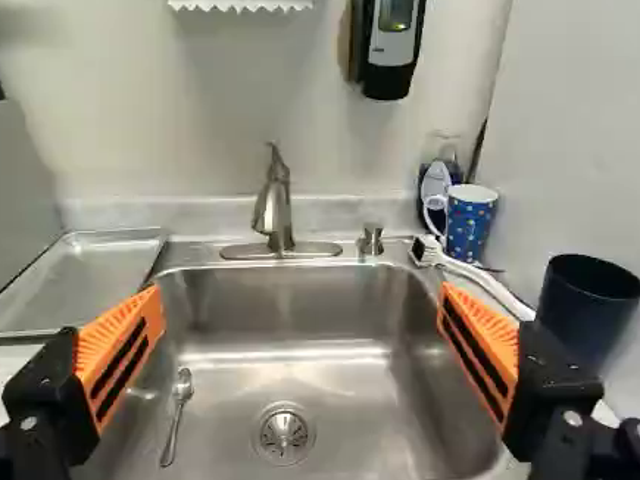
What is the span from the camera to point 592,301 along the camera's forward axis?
1.258 feet

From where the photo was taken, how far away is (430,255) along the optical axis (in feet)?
2.273

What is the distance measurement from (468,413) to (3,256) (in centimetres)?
79.0

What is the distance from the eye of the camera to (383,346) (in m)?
0.772

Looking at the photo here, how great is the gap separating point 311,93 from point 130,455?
2.312 feet

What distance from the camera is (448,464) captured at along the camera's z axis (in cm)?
56.5

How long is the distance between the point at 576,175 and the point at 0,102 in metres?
0.917

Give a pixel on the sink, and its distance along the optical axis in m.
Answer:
(402, 426), 0.645 m

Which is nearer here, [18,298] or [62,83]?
[18,298]

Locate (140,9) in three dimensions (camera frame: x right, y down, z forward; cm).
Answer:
(-32.7, -41.9, 58.5)

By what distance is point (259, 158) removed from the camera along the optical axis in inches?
29.74

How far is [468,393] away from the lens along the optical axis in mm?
536

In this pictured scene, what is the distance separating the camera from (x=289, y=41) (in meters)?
0.644

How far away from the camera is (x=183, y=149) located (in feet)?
2.385

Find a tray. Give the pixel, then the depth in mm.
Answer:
[78,283], 632 mm

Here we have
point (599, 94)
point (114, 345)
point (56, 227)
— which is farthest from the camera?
point (56, 227)

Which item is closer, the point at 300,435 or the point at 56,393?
the point at 56,393

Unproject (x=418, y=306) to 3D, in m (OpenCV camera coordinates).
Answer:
(0.184, 0.125, 0.688)

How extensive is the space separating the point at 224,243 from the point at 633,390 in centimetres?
68.9
